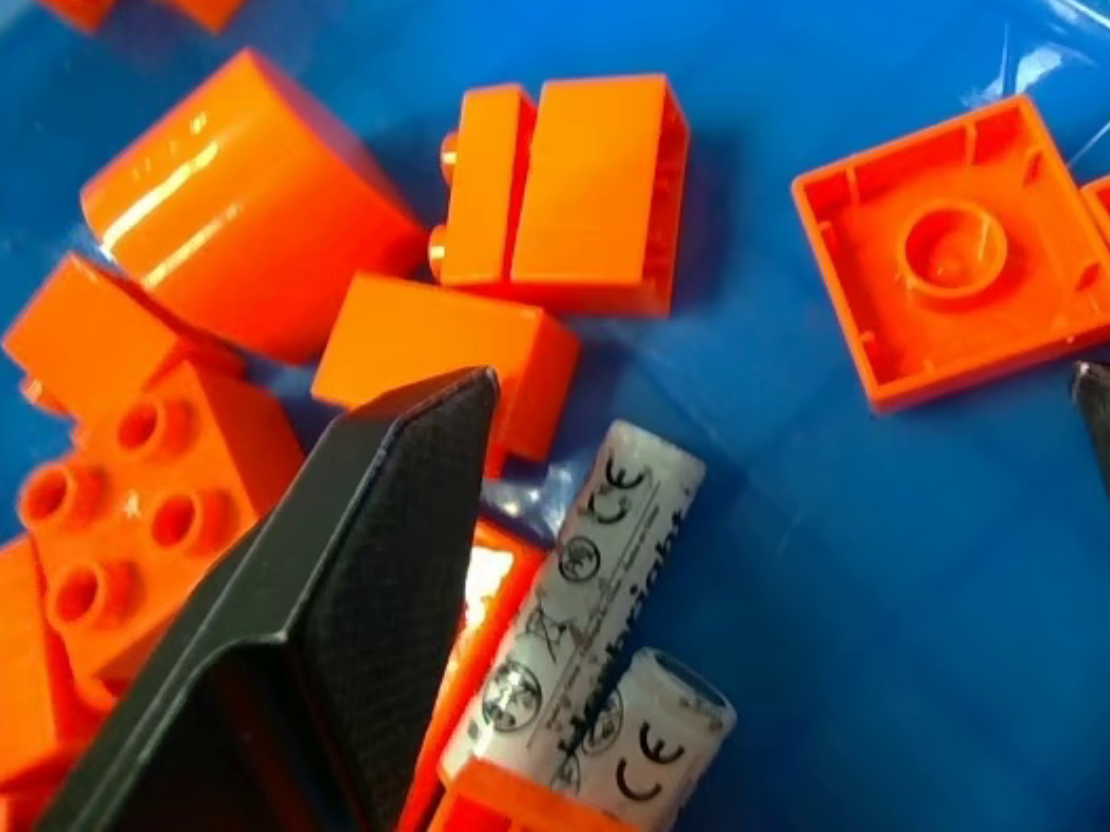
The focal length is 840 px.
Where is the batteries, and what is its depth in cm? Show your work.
Position in the image: (586, 630)
Edge pixels: (511, 772), (656, 433)
Apparent span = √((656 - 511)² + (772 - 433)²) = 369 px
Actual span ≈ 4.4 cm
Distance = focal length · actual span / apparent span = 840 · 4.4 / 369 = 10.0 cm
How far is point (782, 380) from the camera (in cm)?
11.4
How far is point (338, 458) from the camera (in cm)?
7.4
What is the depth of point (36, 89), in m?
0.17
